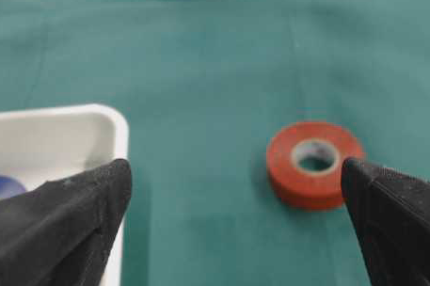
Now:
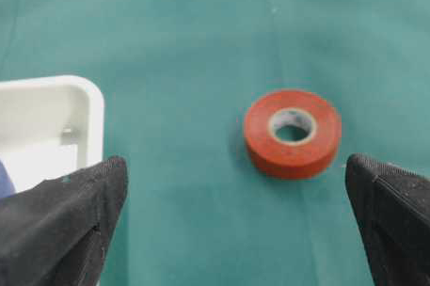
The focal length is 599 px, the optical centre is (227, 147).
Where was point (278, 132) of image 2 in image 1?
[300, 162]
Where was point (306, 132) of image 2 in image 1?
[329, 162]
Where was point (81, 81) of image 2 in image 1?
[105, 109]
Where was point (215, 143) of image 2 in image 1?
[238, 173]
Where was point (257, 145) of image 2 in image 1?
[279, 175]
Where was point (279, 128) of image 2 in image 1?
[302, 158]
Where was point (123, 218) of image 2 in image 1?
[144, 246]
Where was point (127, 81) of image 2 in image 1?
[151, 112]
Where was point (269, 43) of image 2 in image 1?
[292, 78]
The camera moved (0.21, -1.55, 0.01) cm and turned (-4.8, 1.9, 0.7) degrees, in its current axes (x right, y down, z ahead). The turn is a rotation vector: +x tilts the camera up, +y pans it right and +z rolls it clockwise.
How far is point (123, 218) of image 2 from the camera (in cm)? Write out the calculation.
In image 1: (144, 246)
Lens distortion: small
Without the rotation = (144, 246) rotated by (4.8, -1.9, -0.7) degrees = (126, 197)
Disparity in y = 197 - 218 = -21 px
Pixels from centre = 197 - 147 = 50 px
Depth = (focal length * move down - pixels from centre * move ahead) / disparity = (599 * (-1.55) - 50 * 0.01) / (-21) = (-928.45 - 0.5) / (-21) = -928.95 / (-21) = 44.2 cm
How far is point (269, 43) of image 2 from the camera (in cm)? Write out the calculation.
In image 1: (292, 78)
Lens distortion: small
Without the rotation = (292, 78) rotated by (4.8, -1.9, -0.7) degrees = (272, 26)
Disparity in y = 26 - 43 = -17 px
Pixels from centre = 26 - 147 = -121 px
Depth = (focal length * move down - pixels from centre * move ahead) / disparity = (599 * (-1.55) - (-121) * 0.01) / (-17) = (-928.45 - (-1.21)) / (-17) = -927.24 / (-17) = 54.5 cm
